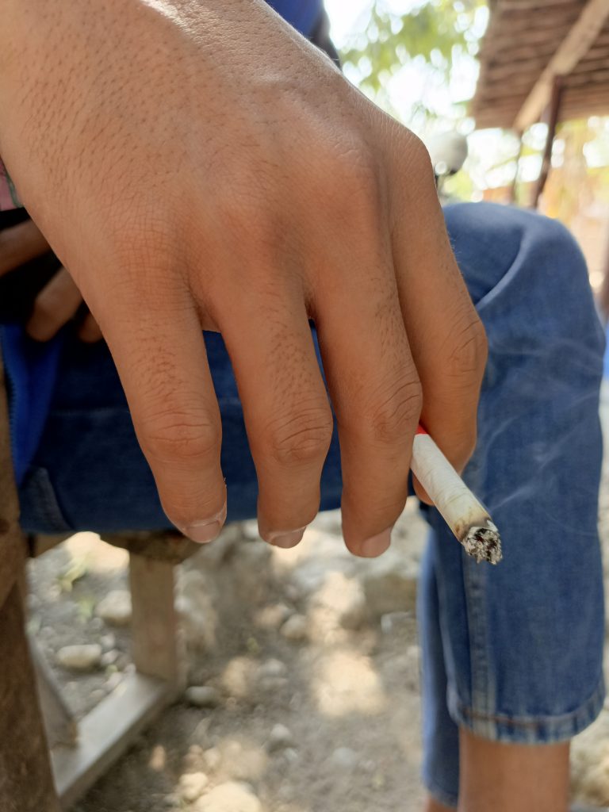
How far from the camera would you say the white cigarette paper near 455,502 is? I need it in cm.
The white cigarette paper near 455,502 sits about 22.7 cm away.
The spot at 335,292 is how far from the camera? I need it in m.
Maybe 0.230 m.
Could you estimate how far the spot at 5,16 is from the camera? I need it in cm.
It's roughly 22.6 cm from the lens.
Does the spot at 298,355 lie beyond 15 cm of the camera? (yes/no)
yes
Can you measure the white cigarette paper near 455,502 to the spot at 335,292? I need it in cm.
Roughly 5.4 cm.
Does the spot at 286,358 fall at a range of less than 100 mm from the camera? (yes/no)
no
